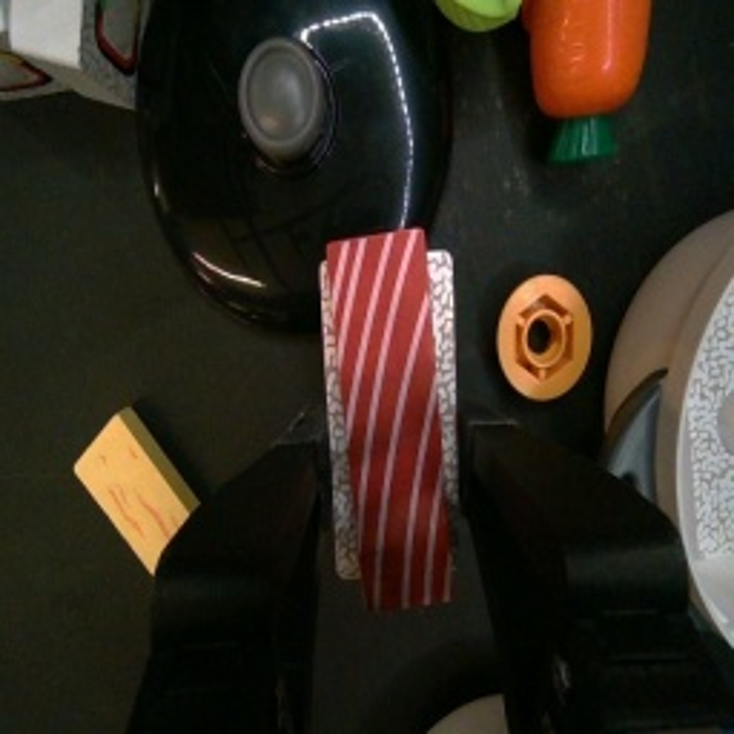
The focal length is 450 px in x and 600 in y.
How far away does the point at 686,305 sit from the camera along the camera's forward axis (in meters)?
0.126

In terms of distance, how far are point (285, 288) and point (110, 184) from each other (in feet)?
0.254

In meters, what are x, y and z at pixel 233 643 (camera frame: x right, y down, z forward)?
(-0.021, 0.032, 0.070)

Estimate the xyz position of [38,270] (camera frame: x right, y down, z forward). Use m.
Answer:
(-0.131, -0.029, 0.178)

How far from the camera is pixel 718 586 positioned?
157 millimetres

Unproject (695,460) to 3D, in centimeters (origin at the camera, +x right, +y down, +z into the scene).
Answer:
(11.3, 2.4, 15.3)

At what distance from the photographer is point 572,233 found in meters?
0.169

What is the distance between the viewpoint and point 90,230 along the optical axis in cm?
17.6

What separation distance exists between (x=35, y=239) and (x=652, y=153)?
23.9 cm

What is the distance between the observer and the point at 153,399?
17.9 centimetres

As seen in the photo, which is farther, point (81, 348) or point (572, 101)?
point (81, 348)

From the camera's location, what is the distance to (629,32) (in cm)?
13.5

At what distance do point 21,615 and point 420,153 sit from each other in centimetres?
21.4

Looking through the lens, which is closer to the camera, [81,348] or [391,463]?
[391,463]

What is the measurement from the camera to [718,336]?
14.8 cm

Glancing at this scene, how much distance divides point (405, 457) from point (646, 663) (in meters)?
0.059

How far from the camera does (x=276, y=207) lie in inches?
6.35

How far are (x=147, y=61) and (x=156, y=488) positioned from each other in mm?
117

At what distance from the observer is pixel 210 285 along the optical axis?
167 millimetres

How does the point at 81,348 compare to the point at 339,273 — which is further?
the point at 81,348

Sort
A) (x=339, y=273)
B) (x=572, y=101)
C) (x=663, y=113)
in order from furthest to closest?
(x=663, y=113) → (x=572, y=101) → (x=339, y=273)

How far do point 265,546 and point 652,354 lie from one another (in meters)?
0.121

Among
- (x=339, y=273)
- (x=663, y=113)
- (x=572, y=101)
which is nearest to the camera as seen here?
(x=339, y=273)
